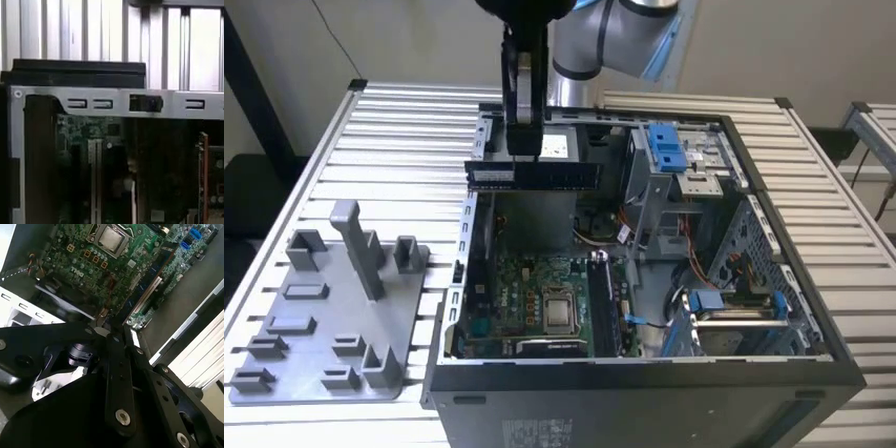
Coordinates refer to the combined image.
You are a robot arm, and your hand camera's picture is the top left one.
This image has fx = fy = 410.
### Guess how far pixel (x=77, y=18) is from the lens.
Roughly 16 in

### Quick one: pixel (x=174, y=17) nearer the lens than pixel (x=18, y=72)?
Nope

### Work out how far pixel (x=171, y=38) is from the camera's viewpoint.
Roughly 16 in

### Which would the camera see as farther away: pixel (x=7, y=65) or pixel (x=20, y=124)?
Pixel (x=7, y=65)

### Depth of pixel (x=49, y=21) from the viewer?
Roughly 17 in

